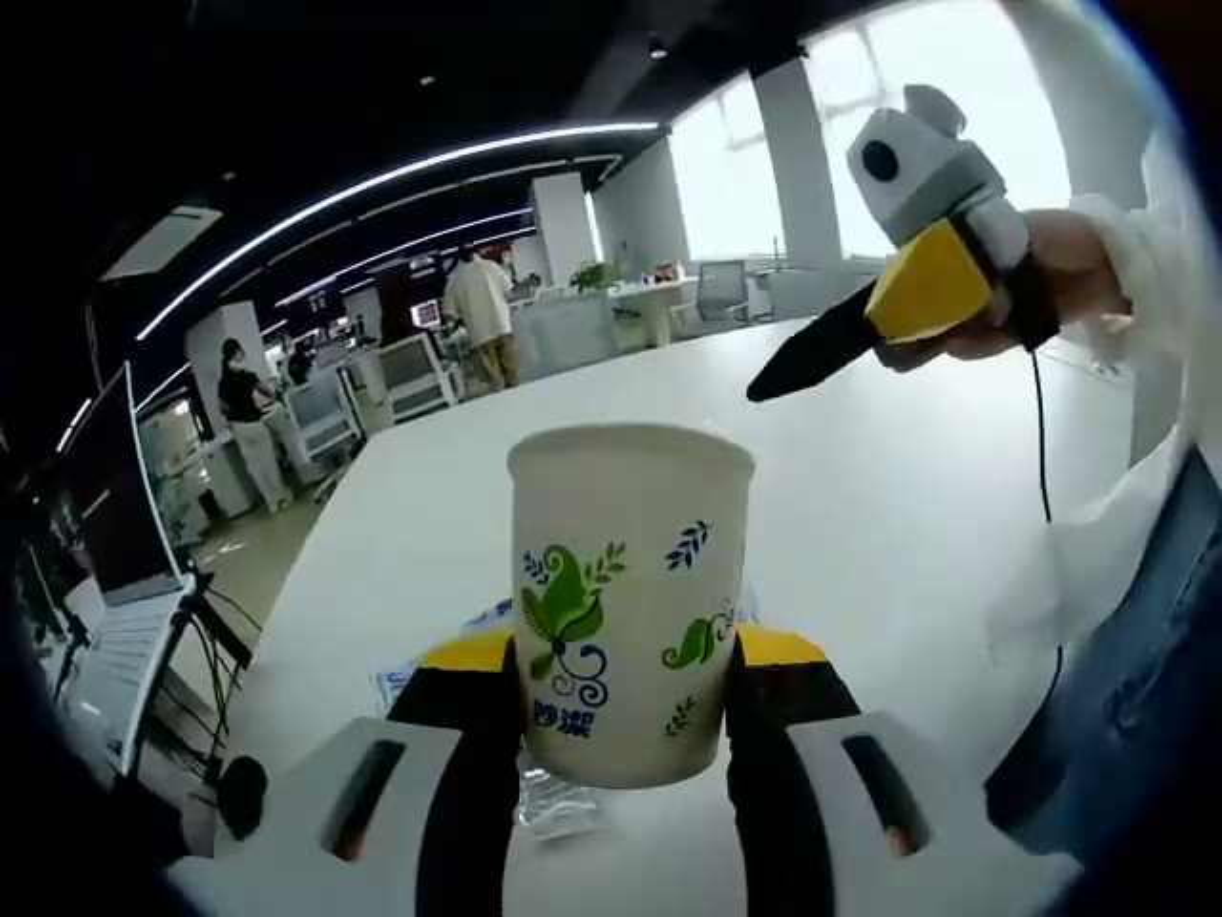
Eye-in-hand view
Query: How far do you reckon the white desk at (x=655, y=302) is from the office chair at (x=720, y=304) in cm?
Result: 74
